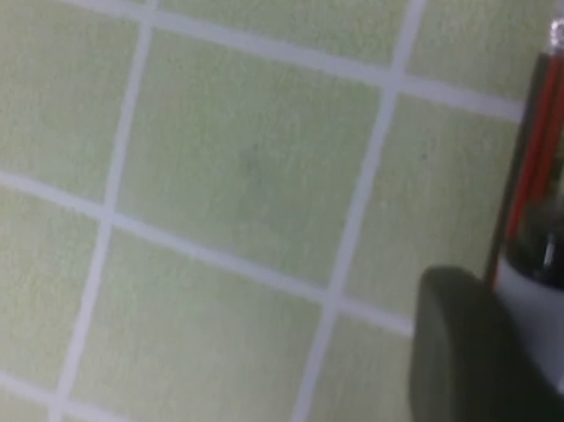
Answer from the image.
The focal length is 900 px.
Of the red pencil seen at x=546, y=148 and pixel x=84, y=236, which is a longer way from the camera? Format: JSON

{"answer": "pixel x=84, y=236"}

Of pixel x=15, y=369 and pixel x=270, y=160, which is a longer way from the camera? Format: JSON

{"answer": "pixel x=15, y=369"}

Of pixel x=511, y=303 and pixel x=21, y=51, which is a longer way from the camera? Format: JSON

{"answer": "pixel x=21, y=51"}

